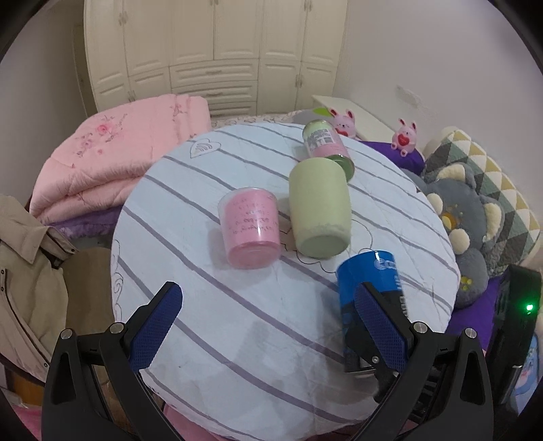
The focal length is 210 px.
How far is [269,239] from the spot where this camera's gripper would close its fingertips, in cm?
7.0

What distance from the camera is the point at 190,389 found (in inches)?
5.32

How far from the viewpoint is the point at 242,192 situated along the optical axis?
21.9 centimetres

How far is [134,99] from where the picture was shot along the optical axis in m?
1.390

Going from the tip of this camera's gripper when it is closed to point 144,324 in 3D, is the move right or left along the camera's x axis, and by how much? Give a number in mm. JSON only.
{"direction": "left", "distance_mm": 51}

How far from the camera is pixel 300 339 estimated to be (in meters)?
0.178

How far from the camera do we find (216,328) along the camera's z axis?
0.179 meters

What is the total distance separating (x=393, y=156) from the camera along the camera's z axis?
0.730 m

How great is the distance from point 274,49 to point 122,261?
2.001 metres

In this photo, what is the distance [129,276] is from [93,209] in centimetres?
74.1

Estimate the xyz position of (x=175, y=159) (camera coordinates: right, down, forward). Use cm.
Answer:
(-17.0, -12.0, 35.3)

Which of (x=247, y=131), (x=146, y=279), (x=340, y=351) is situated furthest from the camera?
(x=247, y=131)

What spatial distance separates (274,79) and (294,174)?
1.886 meters

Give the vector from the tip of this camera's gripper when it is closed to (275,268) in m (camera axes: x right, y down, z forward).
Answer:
(0.009, 0.015, 0.098)

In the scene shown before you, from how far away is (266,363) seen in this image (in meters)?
0.161

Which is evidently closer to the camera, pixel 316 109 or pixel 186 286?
pixel 186 286

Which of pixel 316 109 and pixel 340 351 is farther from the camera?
pixel 316 109

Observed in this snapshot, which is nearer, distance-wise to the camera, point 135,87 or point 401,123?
point 401,123

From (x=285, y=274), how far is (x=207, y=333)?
0.104 meters

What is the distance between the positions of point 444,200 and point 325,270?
0.726 m

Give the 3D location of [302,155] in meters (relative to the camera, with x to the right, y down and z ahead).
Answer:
(0.068, -0.129, 0.381)

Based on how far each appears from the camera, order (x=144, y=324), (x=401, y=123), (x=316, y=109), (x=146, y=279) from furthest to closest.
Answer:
1. (x=316, y=109)
2. (x=401, y=123)
3. (x=146, y=279)
4. (x=144, y=324)

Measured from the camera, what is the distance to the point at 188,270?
21.8 cm

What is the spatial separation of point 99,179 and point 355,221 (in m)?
0.851

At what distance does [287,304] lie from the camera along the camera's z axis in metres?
0.202

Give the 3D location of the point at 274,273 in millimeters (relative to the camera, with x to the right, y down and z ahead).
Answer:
(8, 54, 225)

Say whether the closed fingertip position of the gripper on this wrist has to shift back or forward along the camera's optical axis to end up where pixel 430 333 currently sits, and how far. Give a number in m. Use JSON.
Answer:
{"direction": "back", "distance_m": 0.074}
